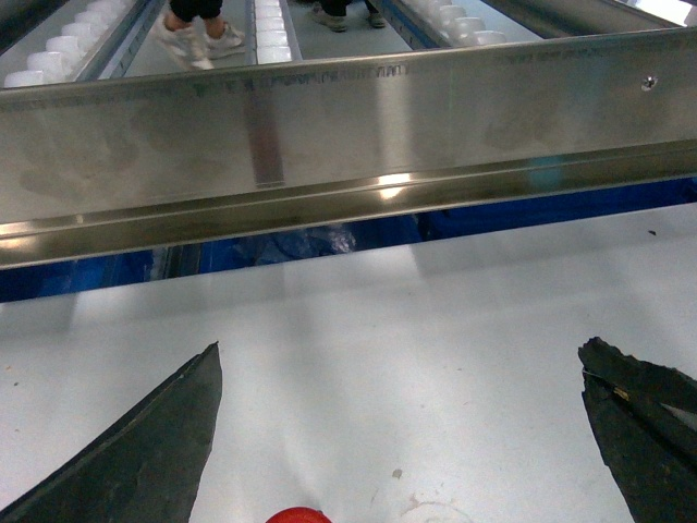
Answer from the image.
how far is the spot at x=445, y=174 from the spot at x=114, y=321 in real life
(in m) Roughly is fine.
Approximately 0.26 meters.
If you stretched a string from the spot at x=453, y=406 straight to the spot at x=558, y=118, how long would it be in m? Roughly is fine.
It's about 0.19 meters.
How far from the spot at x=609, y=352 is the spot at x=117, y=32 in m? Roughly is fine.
My estimate is 0.46 meters.
